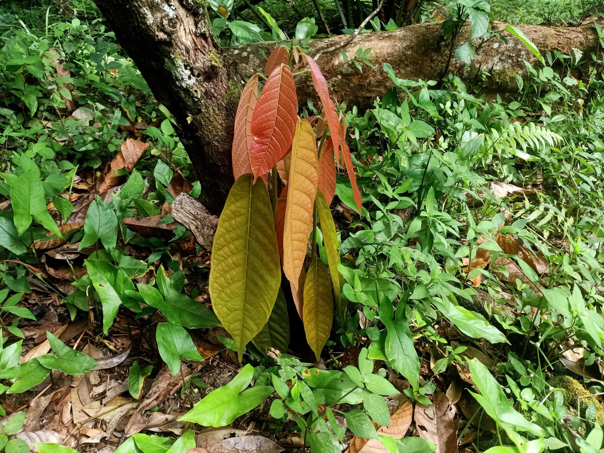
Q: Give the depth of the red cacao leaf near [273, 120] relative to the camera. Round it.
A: about 0.64 m
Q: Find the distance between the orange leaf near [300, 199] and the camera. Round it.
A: about 0.68 m
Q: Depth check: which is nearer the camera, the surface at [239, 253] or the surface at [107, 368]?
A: the surface at [239, 253]
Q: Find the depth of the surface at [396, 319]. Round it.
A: about 0.81 m
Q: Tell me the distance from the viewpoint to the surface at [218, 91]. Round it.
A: about 0.85 m
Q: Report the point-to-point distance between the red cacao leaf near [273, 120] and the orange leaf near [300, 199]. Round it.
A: about 0.13 m
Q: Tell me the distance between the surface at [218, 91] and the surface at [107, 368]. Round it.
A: about 0.62 m
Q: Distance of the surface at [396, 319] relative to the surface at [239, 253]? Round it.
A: about 0.32 m
